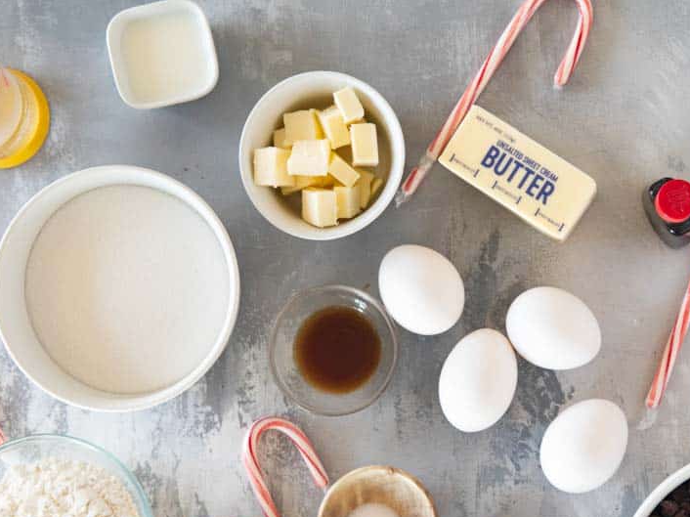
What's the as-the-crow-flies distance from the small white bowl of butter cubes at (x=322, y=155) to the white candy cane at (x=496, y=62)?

12.3 cm

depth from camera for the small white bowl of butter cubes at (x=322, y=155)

65.4 cm

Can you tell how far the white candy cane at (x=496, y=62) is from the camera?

69.4 cm

